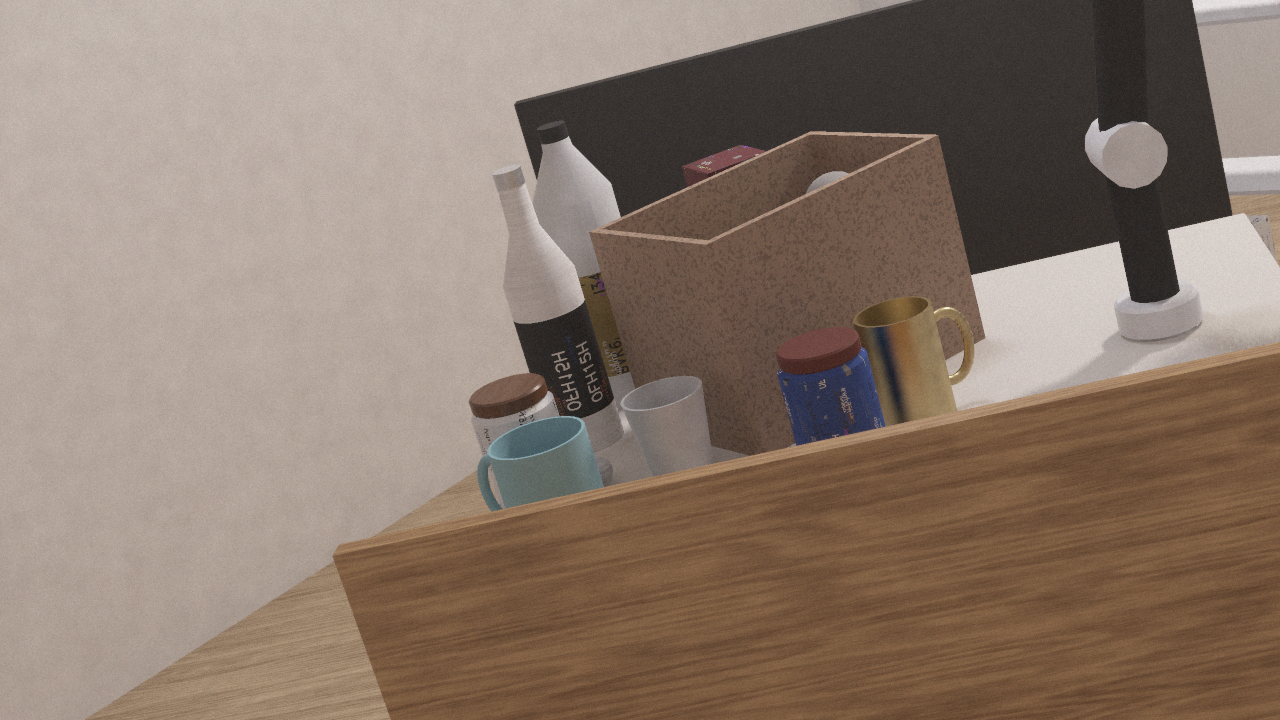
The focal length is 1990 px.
Question: What's the distance between the mug at (911, 357) and the jar at (828, 385)? Report lengths in cm.
Answer: 12

Question: How far is the cup at (670, 424) located from the point at (516, 423)? Report lengths in cm.
Answer: 14

Question: I want to know how far the point at (588, 331) is from the bottle at (554, 316). Report lengths in cm.
Answer: 5

